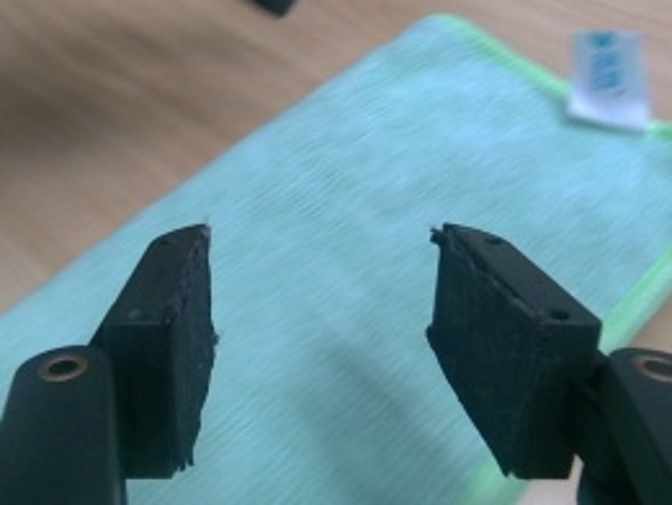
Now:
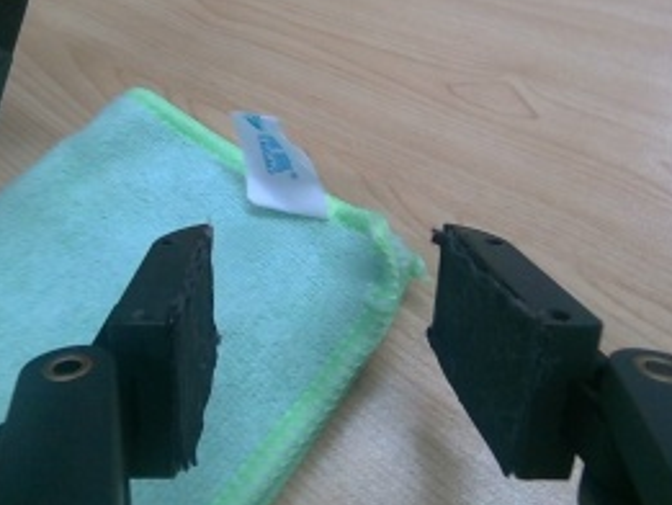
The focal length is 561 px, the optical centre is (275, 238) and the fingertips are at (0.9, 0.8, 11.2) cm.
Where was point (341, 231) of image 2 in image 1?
[666, 144]
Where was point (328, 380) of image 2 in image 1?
[658, 277]
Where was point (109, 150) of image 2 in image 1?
[421, 61]
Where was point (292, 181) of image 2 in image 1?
[617, 98]
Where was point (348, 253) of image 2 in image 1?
out of view
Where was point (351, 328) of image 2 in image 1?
out of view
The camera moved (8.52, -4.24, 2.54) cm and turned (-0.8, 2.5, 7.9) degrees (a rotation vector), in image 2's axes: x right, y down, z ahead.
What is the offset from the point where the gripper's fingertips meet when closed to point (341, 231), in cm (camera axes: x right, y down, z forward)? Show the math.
In image 1: (666, 144)
Lens distortion: small
Corrected for the turn = (666, 144) rotated by (0.8, -2.5, -7.9) degrees = (615, 89)
Disparity in x = 615 - 341 = 274 px
Pixels from centre = 615 - 275 = 340 px
Depth = (focal length * move right - pixels from centre * move ahead) / disparity = (561 * 8.52 - 340 * 2.54) / 274 = (4779.72 - 863.6) / 274 = 3916.12 / 274 = 14.3 cm
Right of the camera = (x - centre x) * depth / focal length = (341 - 275) * 14.3 / 561 = 1.7 cm
Down from the camera = (y - centre y) * depth / focal length = (231 - 238) * 14.3 / 561 = -0.2 cm
From the fingertips = (right, down, depth) - fingertips = (1.7, -0.2, 14.3) - (0.9, 0.8, 11.2) = (0.8, -1.0, 3.1) cm
Is that point where the fingertips would close? no
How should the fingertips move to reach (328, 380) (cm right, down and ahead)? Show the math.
In image 1: (658, 277)
Lens distortion: small
Corrected for the turn = (658, 277) rotated by (0.8, -2.5, -7.9) degrees = (624, 218)
Disparity in x = 624 - 328 = 296 px
Pixels from centre = 624 - 275 = 349 px
Depth = (focal length * move right - pixels from centre * move ahead) / disparity = (561 * 8.52 - 349 * 2.54) / 296 = (4779.72 - 886.46) / 296 = 3893.26 / 296 = 13.2 cm
Right of the camera = (x - centre x) * depth / focal length = (328 - 275) * 13.2 / 561 = 1.2 cm
Down from the camera = (y - centre y) * depth / focal length = (380 - 238) * 13.2 / 561 = 3.3 cm
From the fingertips = (right, down, depth) - fingertips = (1.2, 3.3, 13.2) - (0.9, 0.8, 11.2) = (0.3, 2.5, 2.0) cm
Is that point where the fingertips would close? no
